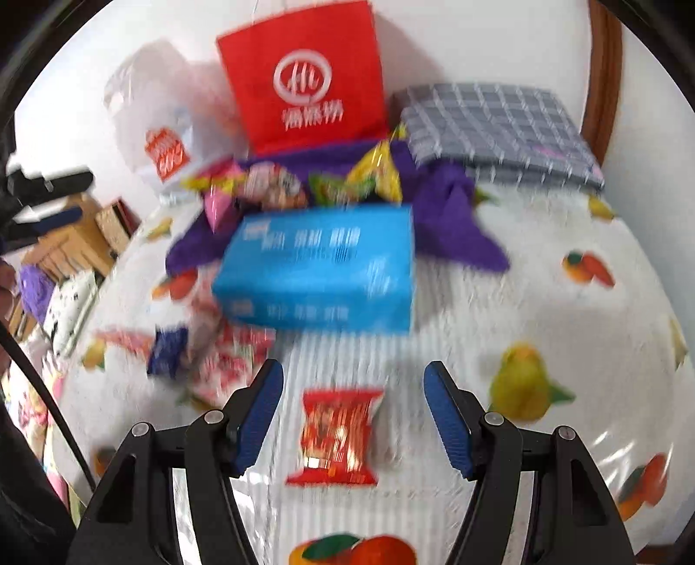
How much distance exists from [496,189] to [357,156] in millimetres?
209

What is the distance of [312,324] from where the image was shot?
205 mm

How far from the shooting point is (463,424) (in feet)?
0.211

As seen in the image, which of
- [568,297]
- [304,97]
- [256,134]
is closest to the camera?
[568,297]

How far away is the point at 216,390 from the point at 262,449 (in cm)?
5.8

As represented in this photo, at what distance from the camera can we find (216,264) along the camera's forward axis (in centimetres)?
29.0

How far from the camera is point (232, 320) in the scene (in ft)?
0.711

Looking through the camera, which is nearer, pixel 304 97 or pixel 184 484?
pixel 184 484

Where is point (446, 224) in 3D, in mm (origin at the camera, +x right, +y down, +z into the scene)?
(83, -63, 221)

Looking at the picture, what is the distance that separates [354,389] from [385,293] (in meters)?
0.073

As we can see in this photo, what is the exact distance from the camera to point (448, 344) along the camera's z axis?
0.636 ft

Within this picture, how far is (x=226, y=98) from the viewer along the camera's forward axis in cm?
35.6

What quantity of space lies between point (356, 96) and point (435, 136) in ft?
0.430

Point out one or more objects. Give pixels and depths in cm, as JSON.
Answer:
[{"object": "blue box", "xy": [317, 270], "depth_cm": 17.9}, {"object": "red packet", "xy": [337, 435], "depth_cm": 14.5}]

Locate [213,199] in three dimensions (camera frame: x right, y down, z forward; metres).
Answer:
(-0.174, -0.120, 0.287)

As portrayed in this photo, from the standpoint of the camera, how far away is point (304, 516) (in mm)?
130

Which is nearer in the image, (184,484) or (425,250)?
(184,484)

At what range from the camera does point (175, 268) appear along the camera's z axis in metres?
0.290
